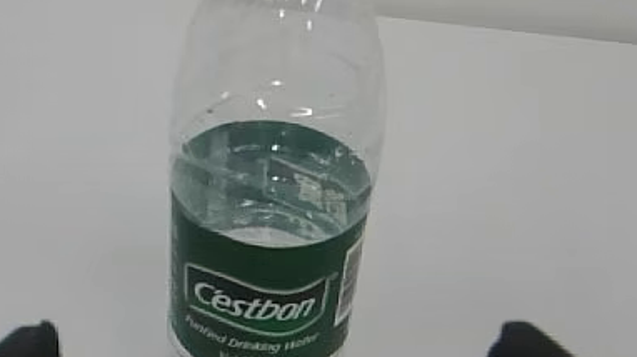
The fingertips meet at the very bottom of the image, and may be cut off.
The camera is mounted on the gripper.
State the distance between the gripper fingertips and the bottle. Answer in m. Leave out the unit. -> 0.097
